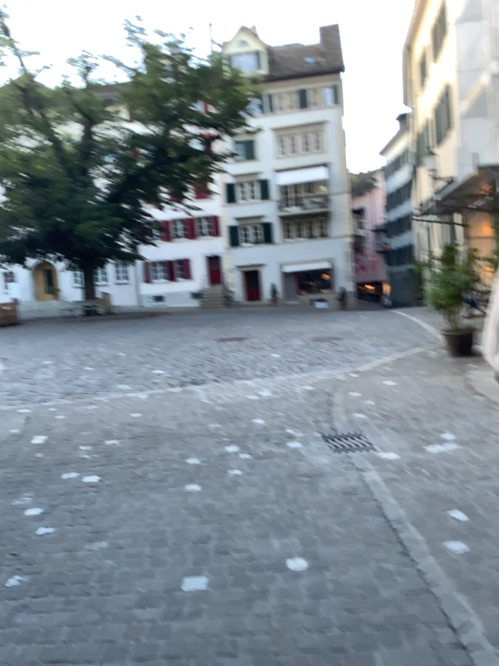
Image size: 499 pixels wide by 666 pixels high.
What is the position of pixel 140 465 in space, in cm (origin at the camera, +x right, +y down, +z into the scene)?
(-81, 105, 413)

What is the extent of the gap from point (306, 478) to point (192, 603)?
60.9 inches

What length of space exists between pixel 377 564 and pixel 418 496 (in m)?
0.86

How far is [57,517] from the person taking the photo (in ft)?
10.7

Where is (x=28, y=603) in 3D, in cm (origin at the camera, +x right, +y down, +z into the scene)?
(-94, 119, 236)

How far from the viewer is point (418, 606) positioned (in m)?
2.19

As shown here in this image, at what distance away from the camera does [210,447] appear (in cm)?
450

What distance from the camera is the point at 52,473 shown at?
4078 millimetres

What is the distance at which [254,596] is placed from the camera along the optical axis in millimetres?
2326

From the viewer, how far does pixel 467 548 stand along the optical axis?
2.64 metres

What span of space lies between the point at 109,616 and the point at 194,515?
39.4 inches

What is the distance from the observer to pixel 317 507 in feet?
10.6

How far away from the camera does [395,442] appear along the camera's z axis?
4281mm

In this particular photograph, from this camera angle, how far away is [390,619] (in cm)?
212

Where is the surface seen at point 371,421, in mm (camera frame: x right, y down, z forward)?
(1090, 846, 4855)
